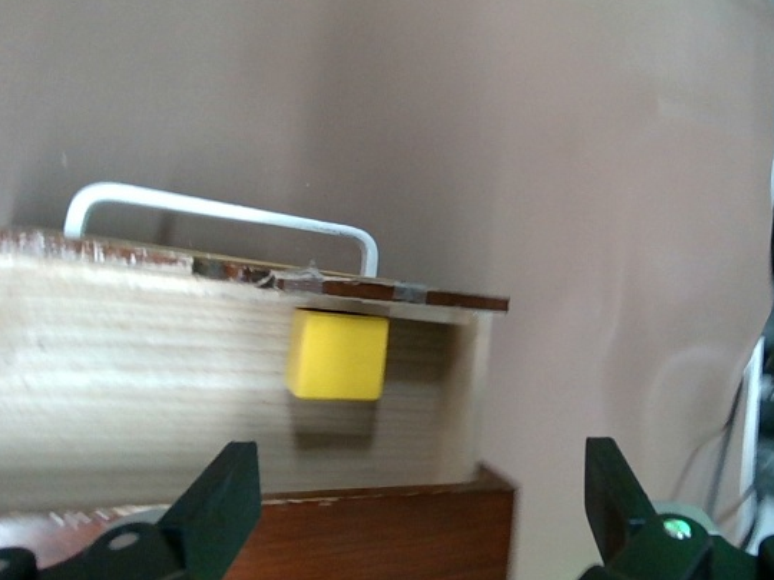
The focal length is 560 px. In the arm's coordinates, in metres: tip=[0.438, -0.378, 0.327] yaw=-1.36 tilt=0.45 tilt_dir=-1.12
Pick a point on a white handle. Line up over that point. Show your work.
White handle: at (98, 192)
Spot straight below the gripper: (316, 364)
Error right in the picture ~ -0.130 m
Error up in the picture ~ 0.114 m
Picture right, in the arm's axes = (cos(yaw), sin(yaw)) = (cos(-1.36), sin(-1.36)) = (0.209, -0.978)
Picture up, in the arm's axes = (-sin(yaw), cos(yaw)) = (0.978, 0.209)
Move = error right * picture right + error up * picture up = -0.130 * (0.209, -0.978) + 0.114 * (0.978, 0.209) = (0.084, 0.151) m
Goal = tip + move = (0.438, -0.378) + (0.084, 0.151) = (0.522, -0.227) m
Length of the move = sqrt(0.084**2 + 0.151**2) = 0.173 m
Lined up before the move (within 0.02 m)? 0.173 >= 0.02, so no
